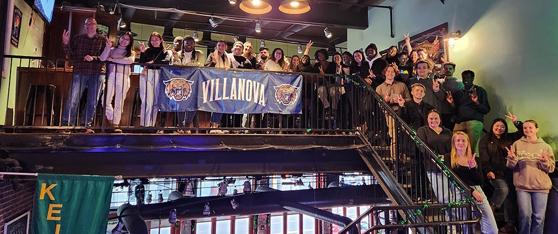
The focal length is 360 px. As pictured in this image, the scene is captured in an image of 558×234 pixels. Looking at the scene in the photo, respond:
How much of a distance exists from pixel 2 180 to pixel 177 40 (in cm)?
337

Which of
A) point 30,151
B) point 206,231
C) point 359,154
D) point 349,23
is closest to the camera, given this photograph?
point 30,151

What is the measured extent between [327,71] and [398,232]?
9.38 feet

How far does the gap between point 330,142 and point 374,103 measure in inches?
34.2

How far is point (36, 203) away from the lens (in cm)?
420

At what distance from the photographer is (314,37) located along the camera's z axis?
39.8 ft

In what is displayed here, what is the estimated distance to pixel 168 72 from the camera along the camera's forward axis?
4.98 meters

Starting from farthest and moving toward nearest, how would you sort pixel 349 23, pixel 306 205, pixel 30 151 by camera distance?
pixel 349 23 → pixel 306 205 → pixel 30 151

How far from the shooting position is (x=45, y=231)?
429 cm

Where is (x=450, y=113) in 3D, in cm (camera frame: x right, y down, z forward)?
(288, -6, 600)

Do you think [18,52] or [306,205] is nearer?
[18,52]

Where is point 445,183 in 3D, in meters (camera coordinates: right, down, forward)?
(2.13, 0.86, 4.57)

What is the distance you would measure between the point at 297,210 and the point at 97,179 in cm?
456

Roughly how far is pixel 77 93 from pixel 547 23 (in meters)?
7.22

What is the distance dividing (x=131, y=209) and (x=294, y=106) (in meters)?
5.29

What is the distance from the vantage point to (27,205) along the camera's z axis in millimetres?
5949

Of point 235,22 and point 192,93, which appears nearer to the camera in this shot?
point 192,93

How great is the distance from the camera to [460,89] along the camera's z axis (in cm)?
605

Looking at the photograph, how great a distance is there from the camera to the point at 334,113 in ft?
19.1

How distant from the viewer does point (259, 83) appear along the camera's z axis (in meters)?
5.28

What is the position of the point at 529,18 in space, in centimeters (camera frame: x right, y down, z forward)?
(426, -167, 606)

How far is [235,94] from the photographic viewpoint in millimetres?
5184

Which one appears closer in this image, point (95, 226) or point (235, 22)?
point (95, 226)
